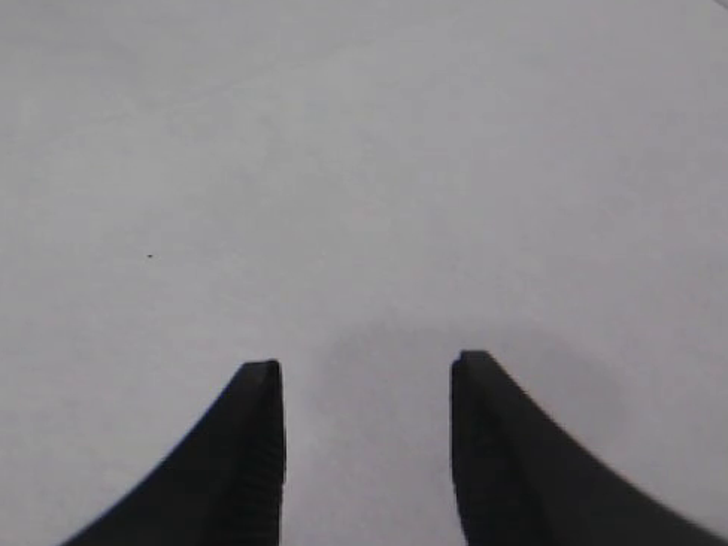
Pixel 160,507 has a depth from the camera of 8.5 cm.
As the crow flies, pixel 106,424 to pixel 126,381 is 1.4 cm.
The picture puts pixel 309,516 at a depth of 20.4 cm.
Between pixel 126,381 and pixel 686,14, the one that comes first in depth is pixel 126,381.
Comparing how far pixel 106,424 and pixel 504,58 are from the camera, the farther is pixel 504,58.
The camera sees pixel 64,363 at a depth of 23.2 cm.
